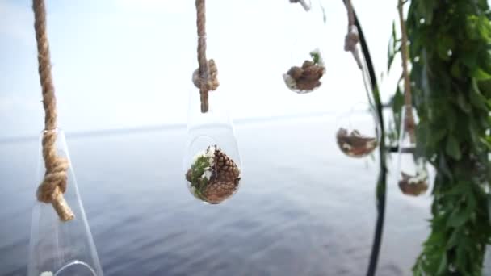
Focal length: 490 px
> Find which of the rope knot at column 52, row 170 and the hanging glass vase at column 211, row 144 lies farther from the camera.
The hanging glass vase.
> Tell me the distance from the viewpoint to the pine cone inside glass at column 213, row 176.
23.6in.
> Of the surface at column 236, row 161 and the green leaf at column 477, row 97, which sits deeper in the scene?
The green leaf at column 477, row 97.
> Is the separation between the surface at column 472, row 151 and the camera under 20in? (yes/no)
No.
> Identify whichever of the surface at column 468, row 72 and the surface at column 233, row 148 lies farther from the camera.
The surface at column 468, row 72.
